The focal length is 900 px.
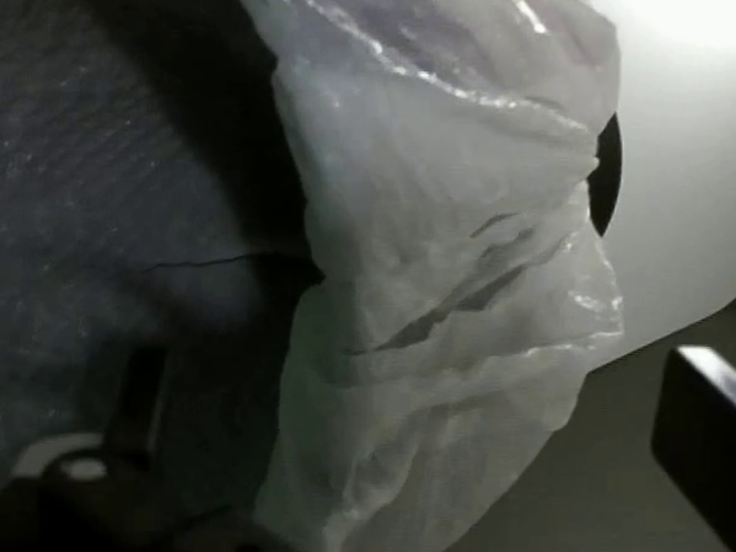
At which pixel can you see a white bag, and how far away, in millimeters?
(430, 173), 228 millimeters

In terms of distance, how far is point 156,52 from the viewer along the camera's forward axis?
1.404ft

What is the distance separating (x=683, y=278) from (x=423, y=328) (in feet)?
2.491

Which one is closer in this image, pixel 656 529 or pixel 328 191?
pixel 328 191

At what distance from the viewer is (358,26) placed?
9.04 inches

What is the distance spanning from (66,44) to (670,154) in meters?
0.568

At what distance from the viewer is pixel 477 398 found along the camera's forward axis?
0.841ft

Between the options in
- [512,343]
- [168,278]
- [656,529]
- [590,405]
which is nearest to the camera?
[512,343]

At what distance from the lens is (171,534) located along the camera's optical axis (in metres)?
0.093

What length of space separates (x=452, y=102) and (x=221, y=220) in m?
0.283

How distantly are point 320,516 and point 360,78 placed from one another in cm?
11.7

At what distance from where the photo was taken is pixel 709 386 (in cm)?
15.1

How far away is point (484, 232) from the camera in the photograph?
0.821 feet

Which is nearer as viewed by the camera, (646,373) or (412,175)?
(412,175)

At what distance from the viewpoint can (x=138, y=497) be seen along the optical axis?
0.106m

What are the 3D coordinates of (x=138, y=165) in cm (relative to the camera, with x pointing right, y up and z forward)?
(-11.9, 5.7, 45.6)

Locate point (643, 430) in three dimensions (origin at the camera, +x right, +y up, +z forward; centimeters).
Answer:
(24.4, -14.0, 85.4)

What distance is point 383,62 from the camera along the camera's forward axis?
219mm
